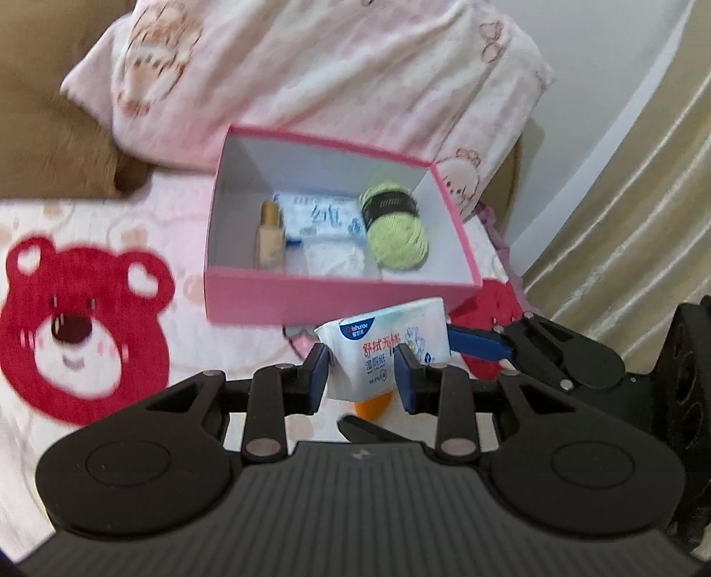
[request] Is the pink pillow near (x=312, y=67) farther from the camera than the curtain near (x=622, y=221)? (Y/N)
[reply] N
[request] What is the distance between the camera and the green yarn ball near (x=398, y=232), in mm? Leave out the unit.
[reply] 399
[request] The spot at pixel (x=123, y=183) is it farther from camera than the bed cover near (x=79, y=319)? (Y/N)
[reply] Y
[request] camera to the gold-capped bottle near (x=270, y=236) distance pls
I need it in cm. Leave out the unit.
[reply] 36.1
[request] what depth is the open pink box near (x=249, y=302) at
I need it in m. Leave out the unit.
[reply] 0.285
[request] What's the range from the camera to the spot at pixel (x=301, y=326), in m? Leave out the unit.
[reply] 0.353
